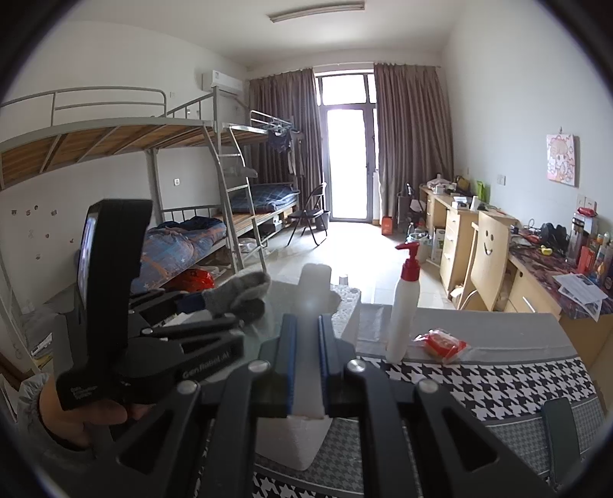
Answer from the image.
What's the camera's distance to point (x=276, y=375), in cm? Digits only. 8
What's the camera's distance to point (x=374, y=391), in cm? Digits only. 6
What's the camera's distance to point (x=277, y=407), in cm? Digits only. 7
